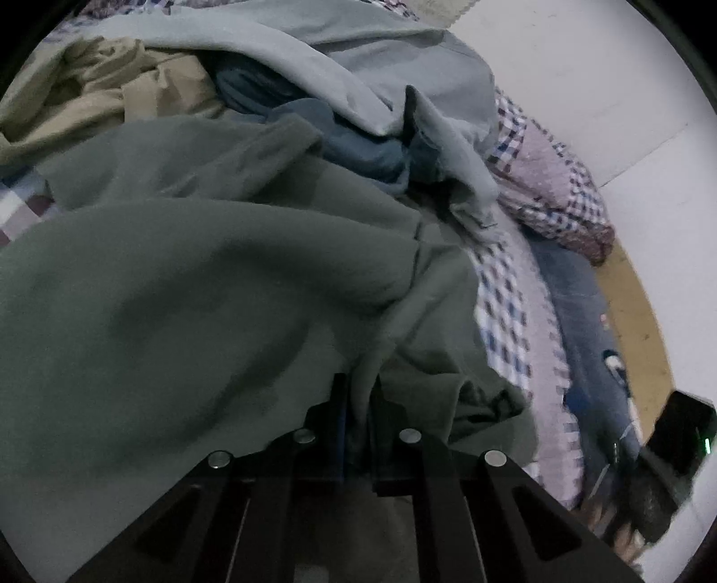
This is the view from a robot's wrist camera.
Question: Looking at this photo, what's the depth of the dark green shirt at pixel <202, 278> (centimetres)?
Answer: 8.1 cm

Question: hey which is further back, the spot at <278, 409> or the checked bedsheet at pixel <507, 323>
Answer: the checked bedsheet at pixel <507, 323>

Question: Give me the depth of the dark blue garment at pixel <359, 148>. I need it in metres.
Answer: 0.186 m

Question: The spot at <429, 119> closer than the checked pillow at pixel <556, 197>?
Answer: yes

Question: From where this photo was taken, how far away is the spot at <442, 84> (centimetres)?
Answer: 36.8 cm

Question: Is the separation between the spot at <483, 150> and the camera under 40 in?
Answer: yes

